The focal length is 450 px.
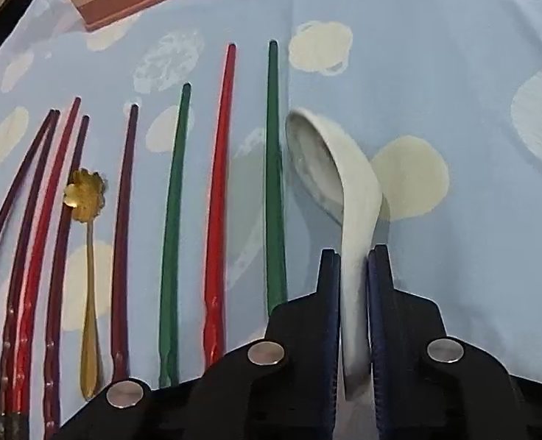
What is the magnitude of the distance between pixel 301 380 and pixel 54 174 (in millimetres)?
233

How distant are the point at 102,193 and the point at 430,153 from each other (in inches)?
6.45

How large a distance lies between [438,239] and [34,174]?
0.245 meters

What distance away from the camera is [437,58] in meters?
0.180

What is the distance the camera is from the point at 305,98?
0.653 ft

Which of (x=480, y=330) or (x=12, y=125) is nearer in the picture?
(x=480, y=330)

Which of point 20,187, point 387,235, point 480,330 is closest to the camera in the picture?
point 480,330

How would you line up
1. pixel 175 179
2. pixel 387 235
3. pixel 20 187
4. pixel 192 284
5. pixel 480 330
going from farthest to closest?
pixel 20 187 → pixel 175 179 → pixel 192 284 → pixel 387 235 → pixel 480 330

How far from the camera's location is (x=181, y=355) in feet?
0.557

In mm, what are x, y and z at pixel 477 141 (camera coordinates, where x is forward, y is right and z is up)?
(155, 76, 28)

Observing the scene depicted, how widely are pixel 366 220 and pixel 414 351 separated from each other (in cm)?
6.0

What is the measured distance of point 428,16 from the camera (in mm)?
193

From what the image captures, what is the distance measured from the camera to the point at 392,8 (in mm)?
205

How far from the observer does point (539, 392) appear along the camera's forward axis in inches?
2.51

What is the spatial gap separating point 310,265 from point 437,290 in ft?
0.151

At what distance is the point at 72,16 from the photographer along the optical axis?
1.178 feet

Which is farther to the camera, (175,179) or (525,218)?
(175,179)

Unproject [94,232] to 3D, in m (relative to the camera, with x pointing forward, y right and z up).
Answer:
(0.220, -0.090, -0.008)

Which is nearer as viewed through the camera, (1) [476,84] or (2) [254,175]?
(1) [476,84]

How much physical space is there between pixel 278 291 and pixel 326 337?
0.081m

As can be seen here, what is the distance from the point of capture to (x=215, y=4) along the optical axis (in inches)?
10.56

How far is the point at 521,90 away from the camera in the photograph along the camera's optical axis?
15.6cm

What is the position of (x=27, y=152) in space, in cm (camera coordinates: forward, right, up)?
(28.3, -17.1, 3.9)
